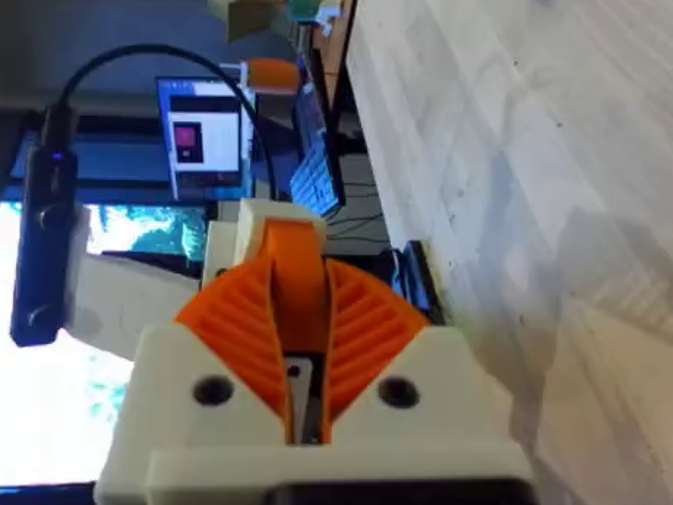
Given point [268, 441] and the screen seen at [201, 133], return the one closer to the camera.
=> point [268, 441]
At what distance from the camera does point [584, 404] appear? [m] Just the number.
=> 0.28
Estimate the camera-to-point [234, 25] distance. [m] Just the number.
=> 2.85
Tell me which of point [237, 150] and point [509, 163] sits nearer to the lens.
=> point [509, 163]
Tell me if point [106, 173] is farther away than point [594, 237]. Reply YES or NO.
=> YES
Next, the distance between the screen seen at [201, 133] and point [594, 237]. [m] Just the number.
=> 2.26
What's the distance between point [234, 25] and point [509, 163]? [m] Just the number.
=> 2.84
